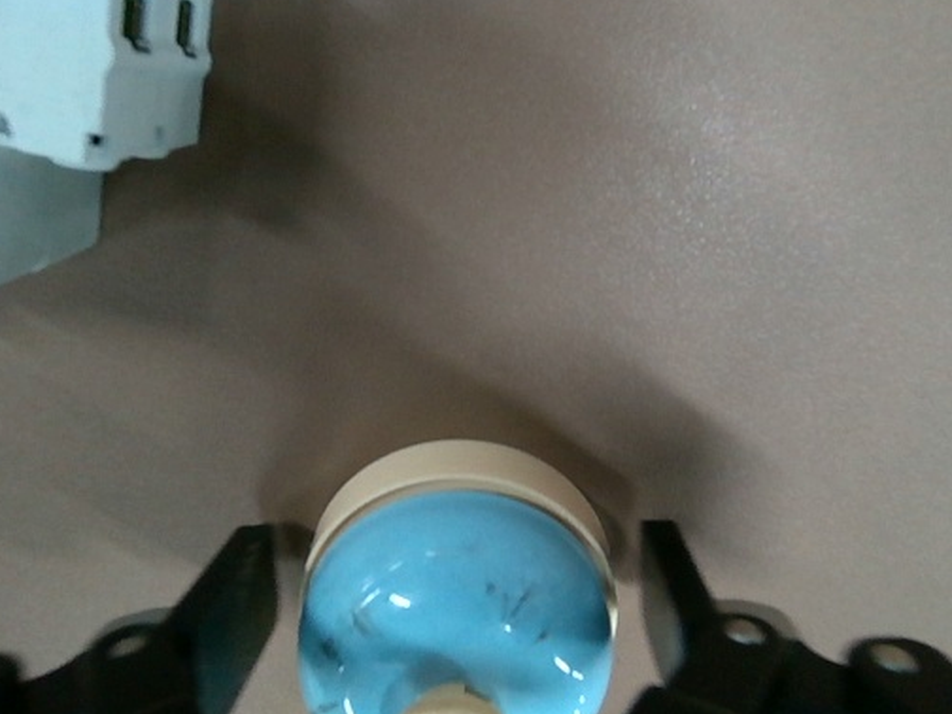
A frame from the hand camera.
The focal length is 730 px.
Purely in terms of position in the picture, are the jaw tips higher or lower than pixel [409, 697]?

higher

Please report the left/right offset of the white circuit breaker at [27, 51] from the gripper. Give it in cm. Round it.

5 centimeters to the left

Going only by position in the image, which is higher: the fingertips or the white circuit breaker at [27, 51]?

the white circuit breaker at [27, 51]

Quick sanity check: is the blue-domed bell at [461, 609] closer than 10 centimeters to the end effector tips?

yes

